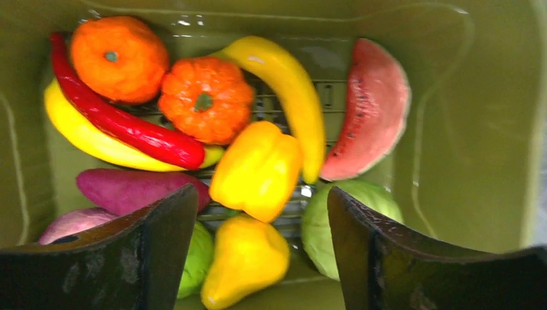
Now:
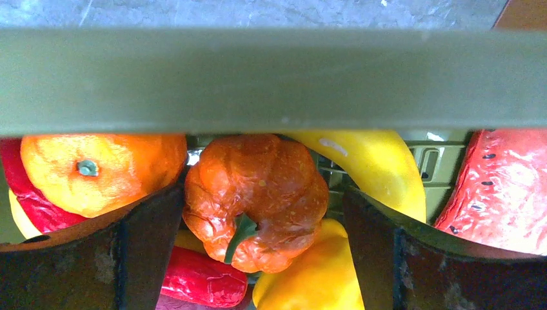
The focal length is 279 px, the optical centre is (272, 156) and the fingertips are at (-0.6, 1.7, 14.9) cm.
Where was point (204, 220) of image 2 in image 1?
[178, 98]
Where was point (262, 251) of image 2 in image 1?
[214, 117]
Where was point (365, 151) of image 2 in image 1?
[276, 61]
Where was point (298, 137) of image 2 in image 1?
[237, 56]
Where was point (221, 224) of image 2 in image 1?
[188, 101]
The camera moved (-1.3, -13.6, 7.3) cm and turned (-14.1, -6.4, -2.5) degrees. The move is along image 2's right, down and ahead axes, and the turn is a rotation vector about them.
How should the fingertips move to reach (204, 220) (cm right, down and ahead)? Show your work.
Match in image 1: (178, 98)
Lens distortion: small
Without the rotation = (178, 98) rotated by (14.1, 6.4, 2.5) degrees = (209, 20)
Shift in y = 20 - 220 = -200 px
Pixels from centre = 20 - 156 = -136 px
Depth = (focal length × move down - pixels from centre × move ahead) / shift = (279 × (-13.6) - (-136) × 7.3) / (-200) = (-3794.4 - (-992.8)) / (-200) = -2801.6 / (-200) = 14.0 cm
Right of the camera = (x - centre x) × depth / focal length = (204 - 272) × 14.0 / 279 = -3.4 cm
Down from the camera = (y - centre y) × depth / focal length = (220 - 156) × 14.0 / 279 = 3.2 cm
Offset = (right, down, depth) - fingertips = (-3.4, 3.2, 14.0) - (-0.6, 1.7, 14.9) = (-2.8, 1.5, -0.9) cm
Between the fingers? maybe
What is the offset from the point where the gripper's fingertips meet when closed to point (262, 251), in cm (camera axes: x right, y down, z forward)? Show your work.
Match in image 1: (214, 117)
Lens distortion: small
Without the rotation = (214, 117) rotated by (14.1, 6.4, 2.5) degrees = (247, 42)
Shift in y = 42 - 251 = -209 px
Pixels from centre = 42 - 156 = -114 px
Depth = (focal length × move down - pixels from centre × move ahead) / shift = (279 × (-13.6) - (-114) × 7.3) / (-209) = (-3794.4 - (-832.2)) / (-209) = -2962.2 / (-209) = 14.2 cm
Right of the camera = (x - centre x) × depth / focal length = (262 - 272) × 14.2 / 279 = -0.5 cm
Down from the camera = (y - centre y) × depth / focal length = (251 - 156) × 14.2 / 279 = 4.8 cm
Offset = (right, down, depth) - fingertips = (-0.5, 4.8, 14.2) - (-0.6, 1.7, 14.9) = (0.1, 3.1, -0.7) cm
Between the fingers? maybe
